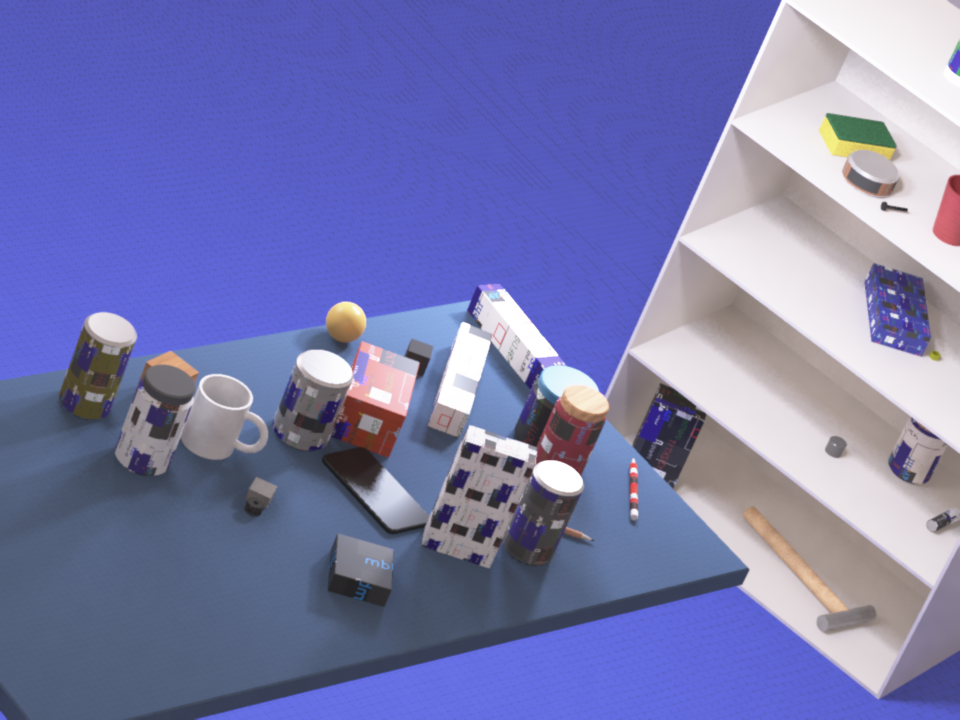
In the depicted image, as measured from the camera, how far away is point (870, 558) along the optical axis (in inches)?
262.20

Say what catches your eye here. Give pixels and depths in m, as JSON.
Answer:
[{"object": "block", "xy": [262, 491], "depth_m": 4.867}]

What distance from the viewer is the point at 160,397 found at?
15.654ft

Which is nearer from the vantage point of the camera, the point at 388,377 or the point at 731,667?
the point at 388,377

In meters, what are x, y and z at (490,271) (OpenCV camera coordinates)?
(0.018, -0.154, 6.985)

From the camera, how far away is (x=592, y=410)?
5035 mm

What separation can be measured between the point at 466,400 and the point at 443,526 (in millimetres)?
280

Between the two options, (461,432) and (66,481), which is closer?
(66,481)

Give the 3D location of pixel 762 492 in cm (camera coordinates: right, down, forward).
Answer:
(47.3, 22.2, 670.8)

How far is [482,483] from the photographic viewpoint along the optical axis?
485.7 centimetres

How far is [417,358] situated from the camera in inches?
204.73

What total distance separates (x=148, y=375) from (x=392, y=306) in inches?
79.63

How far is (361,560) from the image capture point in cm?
480.4

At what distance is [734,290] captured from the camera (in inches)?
262.84

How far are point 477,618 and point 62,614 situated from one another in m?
0.541

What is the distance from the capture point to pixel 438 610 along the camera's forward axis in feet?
15.829

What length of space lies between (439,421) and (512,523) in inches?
9.02

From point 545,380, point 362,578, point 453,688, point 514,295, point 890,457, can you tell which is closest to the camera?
point 362,578
